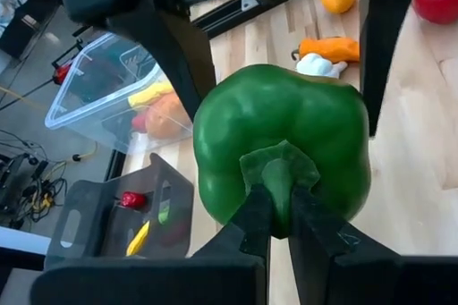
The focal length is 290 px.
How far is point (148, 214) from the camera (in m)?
0.459
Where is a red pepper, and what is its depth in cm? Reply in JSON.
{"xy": [134, 200], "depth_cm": 45.7}
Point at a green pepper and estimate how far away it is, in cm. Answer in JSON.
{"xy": [281, 122], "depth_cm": 11.1}
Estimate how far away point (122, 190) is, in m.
0.481
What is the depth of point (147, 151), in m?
0.542
